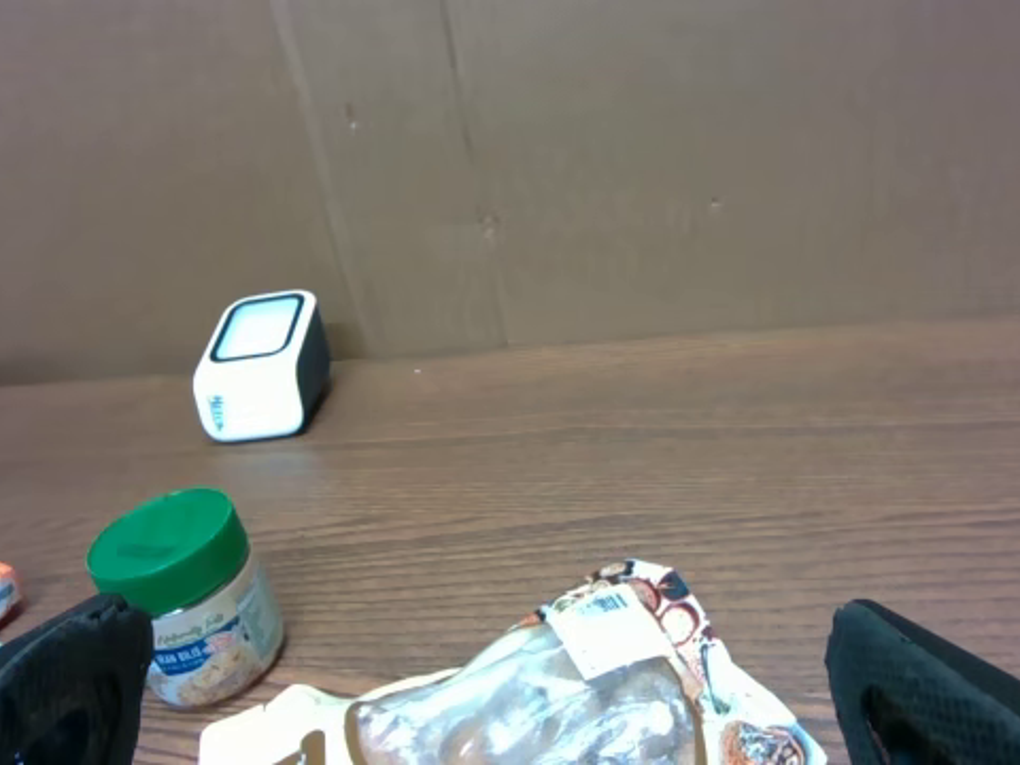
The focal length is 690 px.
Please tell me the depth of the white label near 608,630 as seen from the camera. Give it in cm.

Its depth is about 28.4 cm.

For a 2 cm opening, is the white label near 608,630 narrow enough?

no

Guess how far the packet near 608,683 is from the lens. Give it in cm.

Its depth is about 26.1 cm.

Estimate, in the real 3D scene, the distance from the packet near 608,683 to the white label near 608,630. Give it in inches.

About 1.0 in apart.

